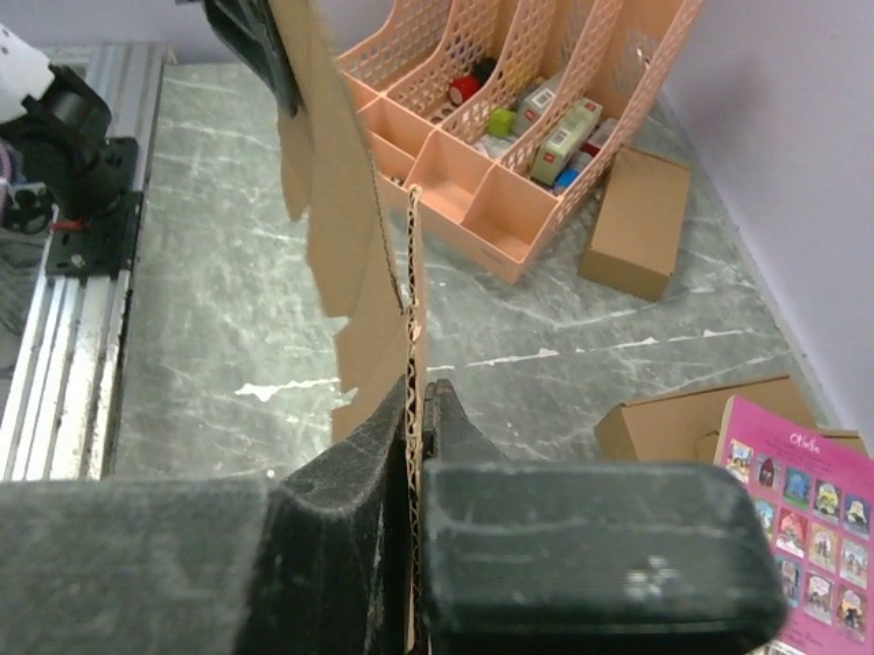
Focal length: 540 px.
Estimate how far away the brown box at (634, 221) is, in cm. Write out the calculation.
Real size ≈ 9.3 cm
Edges: (600, 210), (679, 237)
Apparent size = √((679 - 600)² + (237 - 210)²) = 83 px
Distance = focal length × real size / apparent size = 540 × 9.3 / 83 = 60.5 cm
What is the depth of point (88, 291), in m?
0.55
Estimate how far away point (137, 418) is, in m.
0.49
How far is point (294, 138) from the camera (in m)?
0.31
